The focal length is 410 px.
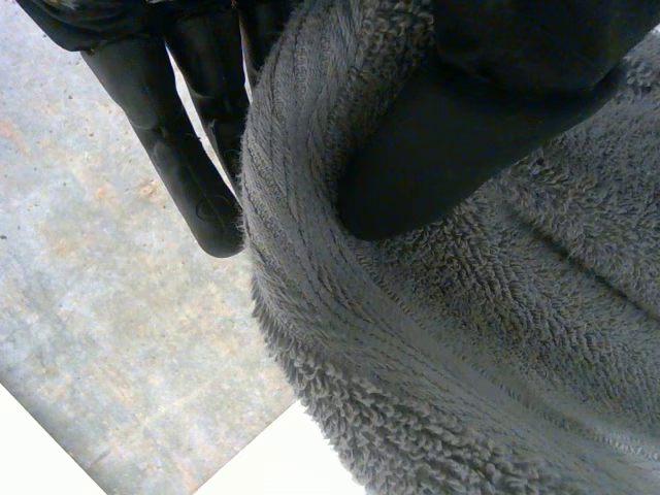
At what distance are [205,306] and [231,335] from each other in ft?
0.202

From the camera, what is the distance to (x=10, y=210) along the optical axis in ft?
1.868

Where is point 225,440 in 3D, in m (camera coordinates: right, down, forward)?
(-0.167, 0.301, 0.637)

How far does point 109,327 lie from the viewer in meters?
0.601

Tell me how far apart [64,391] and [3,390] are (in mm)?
74

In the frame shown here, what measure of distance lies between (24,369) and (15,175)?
0.277 m

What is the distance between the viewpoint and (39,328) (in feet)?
1.892

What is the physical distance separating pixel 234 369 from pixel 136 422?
0.161 metres

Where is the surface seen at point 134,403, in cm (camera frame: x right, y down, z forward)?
(-29.6, 23.1, 60.6)

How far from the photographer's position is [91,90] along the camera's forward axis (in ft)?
1.964

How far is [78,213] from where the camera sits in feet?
1.943

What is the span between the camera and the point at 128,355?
0.606 m

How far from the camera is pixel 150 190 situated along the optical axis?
2.030 ft

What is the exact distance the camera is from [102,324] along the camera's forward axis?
1.962 ft

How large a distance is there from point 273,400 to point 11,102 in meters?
0.588

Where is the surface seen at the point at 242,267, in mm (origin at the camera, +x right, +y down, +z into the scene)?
(-142, 27, 655)

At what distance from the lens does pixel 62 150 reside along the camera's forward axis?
0.588 metres

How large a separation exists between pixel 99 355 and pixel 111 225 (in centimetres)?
19.4
